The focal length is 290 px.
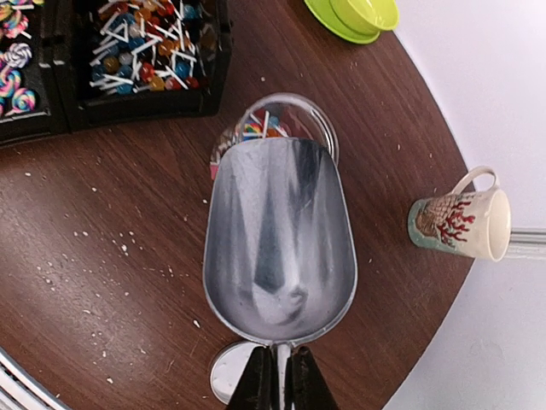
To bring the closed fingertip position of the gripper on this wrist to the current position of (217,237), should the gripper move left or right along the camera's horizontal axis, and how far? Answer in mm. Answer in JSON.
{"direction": "left", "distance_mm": 25}

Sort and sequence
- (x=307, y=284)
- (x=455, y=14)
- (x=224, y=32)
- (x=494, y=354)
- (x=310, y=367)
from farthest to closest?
(x=494, y=354), (x=455, y=14), (x=224, y=32), (x=307, y=284), (x=310, y=367)

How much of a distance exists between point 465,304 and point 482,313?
0.04 m

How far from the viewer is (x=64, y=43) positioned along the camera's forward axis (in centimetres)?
12.7

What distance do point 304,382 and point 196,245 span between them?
0.734ft

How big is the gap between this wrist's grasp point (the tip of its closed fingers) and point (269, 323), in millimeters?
14

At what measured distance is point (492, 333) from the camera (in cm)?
40.6

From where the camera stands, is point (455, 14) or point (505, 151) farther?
point (505, 151)

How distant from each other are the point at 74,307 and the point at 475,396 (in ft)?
1.94

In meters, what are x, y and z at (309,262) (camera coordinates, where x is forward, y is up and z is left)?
(0.108, -0.023, -0.012)

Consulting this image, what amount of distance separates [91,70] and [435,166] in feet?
1.64

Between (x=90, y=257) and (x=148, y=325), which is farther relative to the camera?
(x=148, y=325)

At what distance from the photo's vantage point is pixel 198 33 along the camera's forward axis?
0.22 metres

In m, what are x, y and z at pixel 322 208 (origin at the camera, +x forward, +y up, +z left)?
(0.121, -0.002, -0.019)

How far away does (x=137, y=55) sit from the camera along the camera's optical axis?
0.20 m

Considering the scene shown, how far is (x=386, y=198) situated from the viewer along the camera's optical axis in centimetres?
38.8

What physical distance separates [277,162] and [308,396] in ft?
0.32

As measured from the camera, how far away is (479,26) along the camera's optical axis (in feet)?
1.02

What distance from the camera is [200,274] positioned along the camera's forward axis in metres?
0.27

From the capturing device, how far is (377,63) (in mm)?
393

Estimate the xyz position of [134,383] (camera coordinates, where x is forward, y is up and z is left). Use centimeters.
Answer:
(23.6, -18.9, 15.0)

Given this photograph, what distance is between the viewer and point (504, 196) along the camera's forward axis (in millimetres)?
305

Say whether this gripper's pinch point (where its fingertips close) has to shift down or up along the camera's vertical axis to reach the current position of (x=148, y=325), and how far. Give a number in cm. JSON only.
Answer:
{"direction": "down", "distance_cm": 6.6}

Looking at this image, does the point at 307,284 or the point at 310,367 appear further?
the point at 307,284

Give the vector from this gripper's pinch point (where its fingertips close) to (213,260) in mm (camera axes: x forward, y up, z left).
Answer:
(14, 33, 26)

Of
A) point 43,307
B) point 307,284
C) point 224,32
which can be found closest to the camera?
point 307,284

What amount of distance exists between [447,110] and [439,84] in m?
0.06
